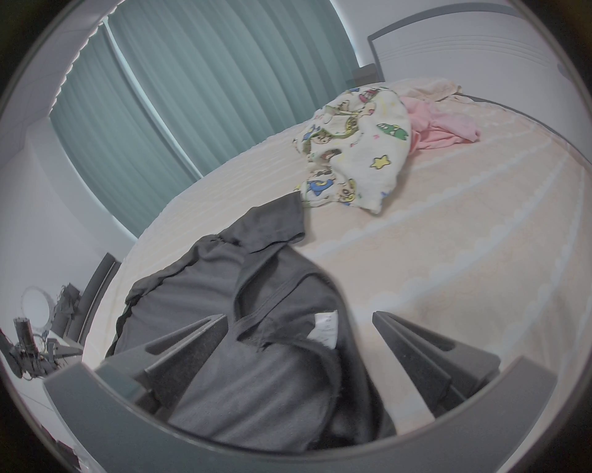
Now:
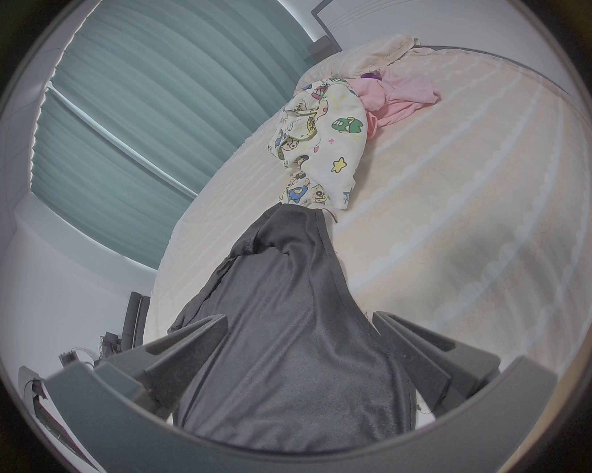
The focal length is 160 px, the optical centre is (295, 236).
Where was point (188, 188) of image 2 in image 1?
[196, 168]
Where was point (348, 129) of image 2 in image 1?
[392, 134]
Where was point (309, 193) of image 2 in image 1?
[334, 188]
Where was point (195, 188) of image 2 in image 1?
[203, 170]
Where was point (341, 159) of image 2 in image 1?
[385, 157]
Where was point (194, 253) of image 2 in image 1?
[178, 229]
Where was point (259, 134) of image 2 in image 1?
[284, 134]
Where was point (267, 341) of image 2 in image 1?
[233, 359]
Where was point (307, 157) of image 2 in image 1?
[339, 152]
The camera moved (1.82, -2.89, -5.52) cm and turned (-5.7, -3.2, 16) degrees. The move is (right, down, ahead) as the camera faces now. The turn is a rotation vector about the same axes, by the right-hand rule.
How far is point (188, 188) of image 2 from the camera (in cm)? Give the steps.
In image 1: (196, 168)
Lens distortion: too large to triangulate
Depth by eye ~ 140.4 cm
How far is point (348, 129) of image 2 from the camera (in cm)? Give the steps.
In image 1: (392, 134)
Lens distortion: too large to triangulate
Depth by eye ~ 21.1 cm
